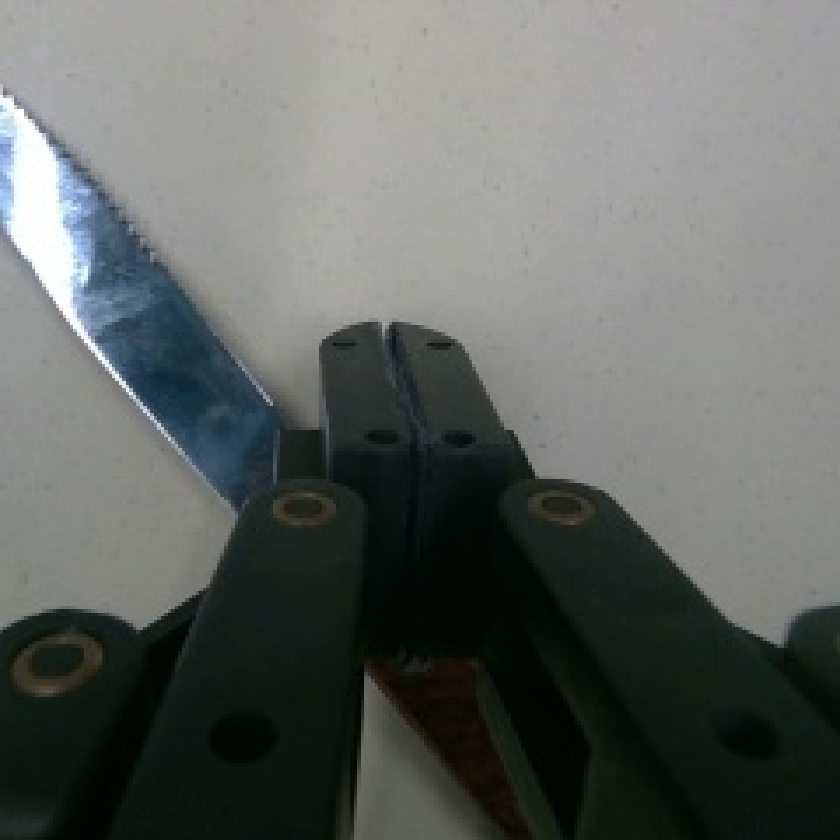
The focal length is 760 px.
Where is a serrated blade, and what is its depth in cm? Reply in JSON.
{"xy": [82, 264], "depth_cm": 10.8}
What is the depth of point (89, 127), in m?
0.109
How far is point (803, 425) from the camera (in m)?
0.114
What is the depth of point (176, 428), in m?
0.105
